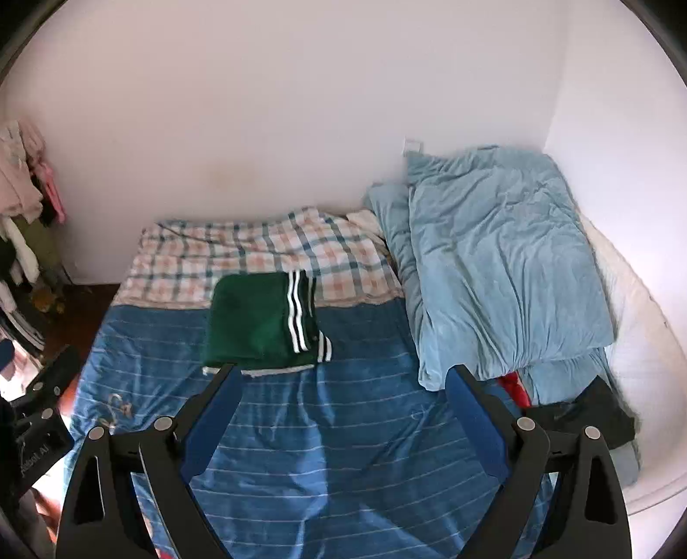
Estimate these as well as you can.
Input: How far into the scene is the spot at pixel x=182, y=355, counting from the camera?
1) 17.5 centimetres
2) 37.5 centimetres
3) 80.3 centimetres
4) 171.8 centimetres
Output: 3)
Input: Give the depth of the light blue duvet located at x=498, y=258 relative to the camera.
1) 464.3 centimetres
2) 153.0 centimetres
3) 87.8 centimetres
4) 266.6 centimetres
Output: 3)
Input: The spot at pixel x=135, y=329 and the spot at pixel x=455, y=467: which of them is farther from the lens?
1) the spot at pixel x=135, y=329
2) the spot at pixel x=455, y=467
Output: 1)
